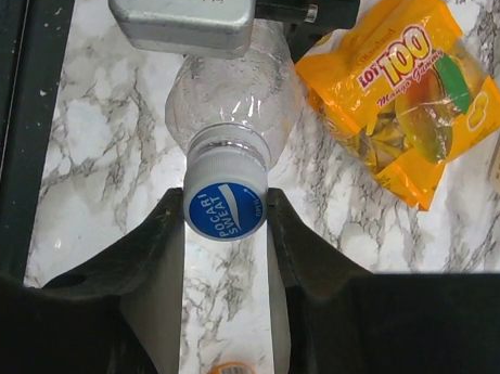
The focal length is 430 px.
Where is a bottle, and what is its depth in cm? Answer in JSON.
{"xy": [232, 110], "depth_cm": 17.9}
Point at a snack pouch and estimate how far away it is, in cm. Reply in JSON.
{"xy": [400, 93], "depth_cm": 35.8}
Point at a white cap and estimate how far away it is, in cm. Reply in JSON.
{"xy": [225, 188], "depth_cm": 13.3}
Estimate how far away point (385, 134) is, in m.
0.382
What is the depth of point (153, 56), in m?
0.377
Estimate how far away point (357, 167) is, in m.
0.443
